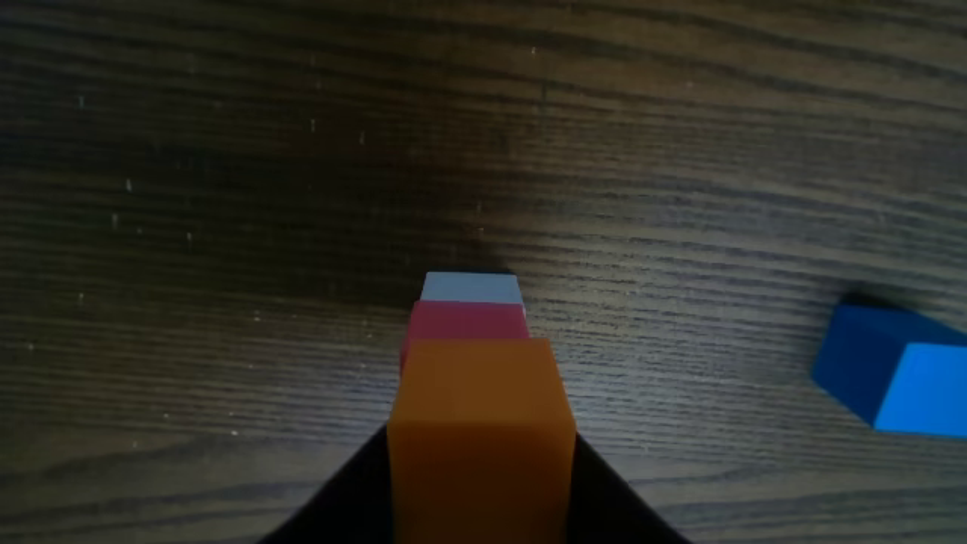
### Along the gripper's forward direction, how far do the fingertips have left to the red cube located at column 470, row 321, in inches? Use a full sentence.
Along where the gripper points, the separation between its tips and the red cube located at column 470, row 321 is 0.7 in.

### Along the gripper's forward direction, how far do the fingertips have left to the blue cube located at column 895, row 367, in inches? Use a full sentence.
Along where the gripper points, the separation between its tips and the blue cube located at column 895, row 367 is 1.4 in.

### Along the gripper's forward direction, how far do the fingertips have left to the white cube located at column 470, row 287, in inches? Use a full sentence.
Along where the gripper points, the separation between its tips and the white cube located at column 470, row 287 is 1.6 in.

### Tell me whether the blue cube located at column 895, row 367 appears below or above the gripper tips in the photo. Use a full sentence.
In the photo, the blue cube located at column 895, row 367 is above the gripper tips.

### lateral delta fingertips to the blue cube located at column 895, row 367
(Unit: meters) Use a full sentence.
Centering the tool tip on the blue cube located at column 895, row 367 calls for a sideways translation of 0.105 m right.

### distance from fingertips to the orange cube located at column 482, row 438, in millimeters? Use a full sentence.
The orange cube located at column 482, row 438 sits 30 mm from the gripper's fingertips.

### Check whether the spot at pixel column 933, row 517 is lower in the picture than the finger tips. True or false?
True.

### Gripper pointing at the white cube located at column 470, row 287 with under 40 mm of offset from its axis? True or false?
true

